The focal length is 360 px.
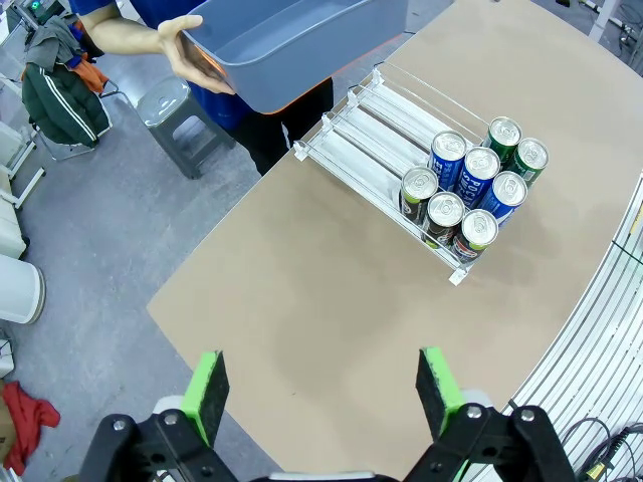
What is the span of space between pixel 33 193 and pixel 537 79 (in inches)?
117.04

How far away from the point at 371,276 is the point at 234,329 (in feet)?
0.832

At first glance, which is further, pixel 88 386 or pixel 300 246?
pixel 88 386

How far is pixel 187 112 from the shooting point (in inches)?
57.15

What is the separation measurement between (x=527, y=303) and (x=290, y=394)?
42.2 centimetres

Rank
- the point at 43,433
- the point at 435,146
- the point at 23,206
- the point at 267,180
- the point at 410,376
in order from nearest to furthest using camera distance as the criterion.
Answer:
1. the point at 435,146
2. the point at 410,376
3. the point at 267,180
4. the point at 43,433
5. the point at 23,206

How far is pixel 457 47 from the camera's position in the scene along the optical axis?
2.238 ft

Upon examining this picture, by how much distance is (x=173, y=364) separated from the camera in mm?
1541

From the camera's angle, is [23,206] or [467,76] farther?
[23,206]

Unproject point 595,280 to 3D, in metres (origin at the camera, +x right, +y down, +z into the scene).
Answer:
(0.591, 0.080, 0.623)

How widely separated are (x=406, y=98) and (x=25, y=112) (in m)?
3.390

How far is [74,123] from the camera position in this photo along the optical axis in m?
1.625

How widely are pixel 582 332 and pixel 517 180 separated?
16.56 inches

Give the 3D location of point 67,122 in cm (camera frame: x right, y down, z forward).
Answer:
(-143.2, -68.5, 159.1)

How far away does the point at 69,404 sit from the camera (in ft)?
5.116

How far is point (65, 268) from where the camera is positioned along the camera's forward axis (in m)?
1.798

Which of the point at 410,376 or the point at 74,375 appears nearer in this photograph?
the point at 410,376

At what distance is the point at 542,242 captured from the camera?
0.549m

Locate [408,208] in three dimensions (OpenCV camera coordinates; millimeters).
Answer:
(130, -54, 537)

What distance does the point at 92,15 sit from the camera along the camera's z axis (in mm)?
460

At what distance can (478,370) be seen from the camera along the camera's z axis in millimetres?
518

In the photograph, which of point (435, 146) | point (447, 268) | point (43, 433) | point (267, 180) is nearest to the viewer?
point (435, 146)

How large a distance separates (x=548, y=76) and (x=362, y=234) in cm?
55.5
